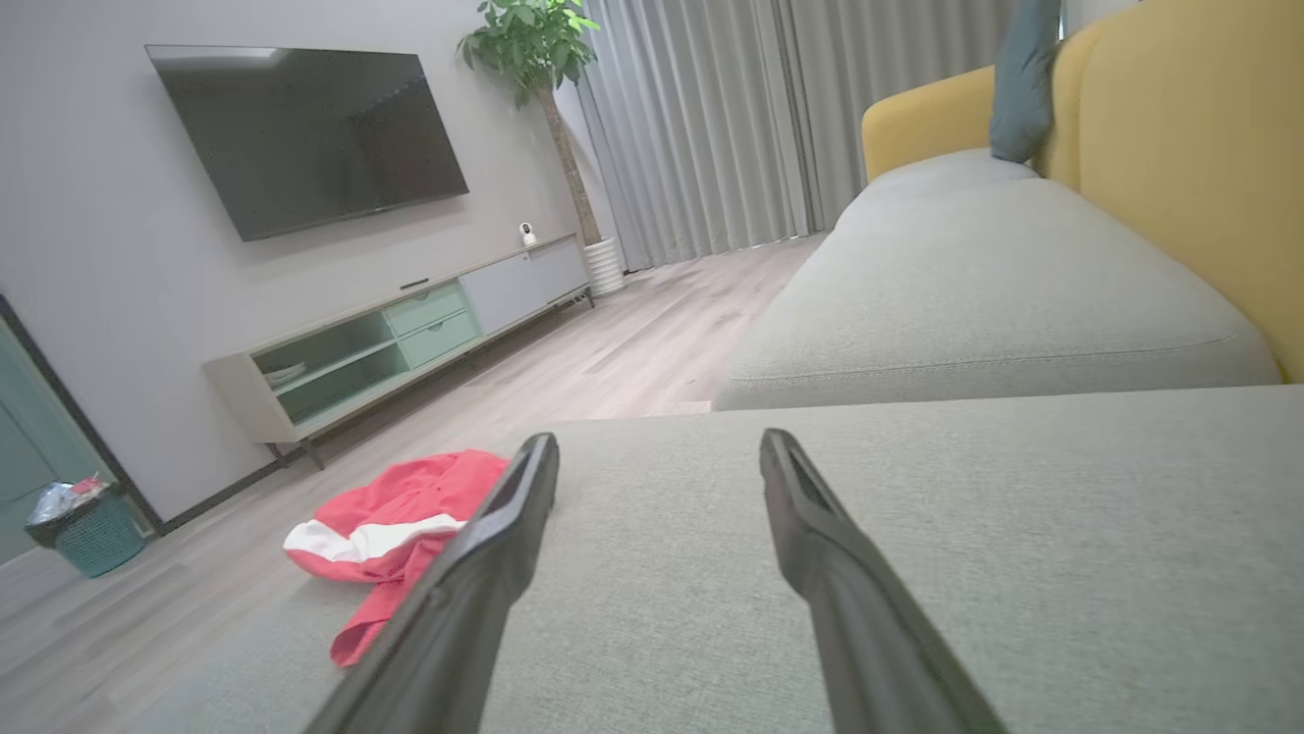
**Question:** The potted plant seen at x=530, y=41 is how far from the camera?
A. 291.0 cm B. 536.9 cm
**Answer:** A

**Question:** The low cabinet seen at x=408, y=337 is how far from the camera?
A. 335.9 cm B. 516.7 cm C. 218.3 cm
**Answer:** C

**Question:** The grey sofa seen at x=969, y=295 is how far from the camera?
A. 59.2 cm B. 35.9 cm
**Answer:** A

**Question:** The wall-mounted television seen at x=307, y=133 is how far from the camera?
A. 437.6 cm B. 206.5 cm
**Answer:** B

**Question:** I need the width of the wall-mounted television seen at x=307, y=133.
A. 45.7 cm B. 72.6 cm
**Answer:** B

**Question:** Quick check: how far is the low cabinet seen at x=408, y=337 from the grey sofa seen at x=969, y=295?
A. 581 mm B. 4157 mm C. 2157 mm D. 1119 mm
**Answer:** C

